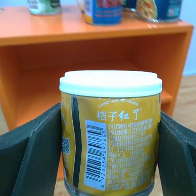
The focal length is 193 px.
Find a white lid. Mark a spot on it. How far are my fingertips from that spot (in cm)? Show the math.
Where the fingertips would meet: at (111, 110), depth ~ 14.9 cm
White lid: at (110, 84), depth ~ 9.6 cm
Ahead = object depth - fingertip depth = 9.6 - 14.9 = -5.3 cm
Right of the fingertips ~ 0.0 cm
Down from the fingertips ~ -2.0 cm
Total distance = sqrt(ahead**2 + right**2 + down**2) = sqrt((-5.3)**2 + 0.0**2 + (-2.0)**2) = 5.7 cm
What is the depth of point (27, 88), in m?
0.440
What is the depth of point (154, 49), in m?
0.465
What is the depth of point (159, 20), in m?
0.340
